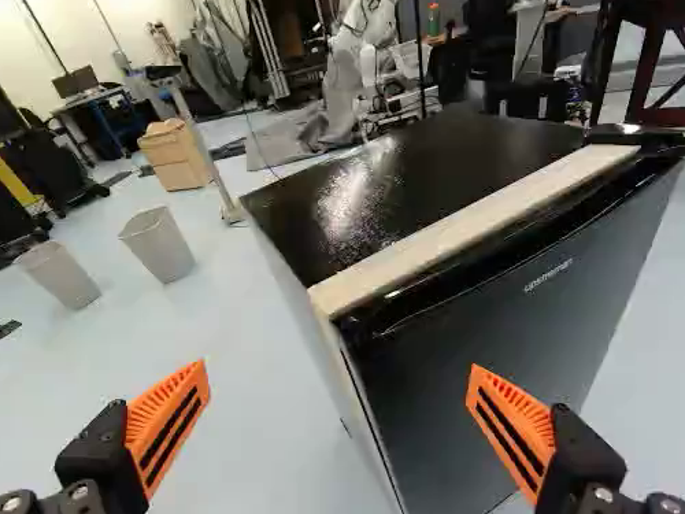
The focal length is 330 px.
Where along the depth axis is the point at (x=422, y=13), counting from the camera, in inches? 119.7 inches
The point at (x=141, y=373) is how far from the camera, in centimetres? 141.9 centimetres
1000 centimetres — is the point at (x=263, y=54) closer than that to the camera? yep
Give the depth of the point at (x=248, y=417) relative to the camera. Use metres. 1.095 metres
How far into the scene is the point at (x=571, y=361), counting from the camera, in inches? 20.0 inches
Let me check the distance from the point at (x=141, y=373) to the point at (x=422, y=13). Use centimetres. 344.4 centimetres
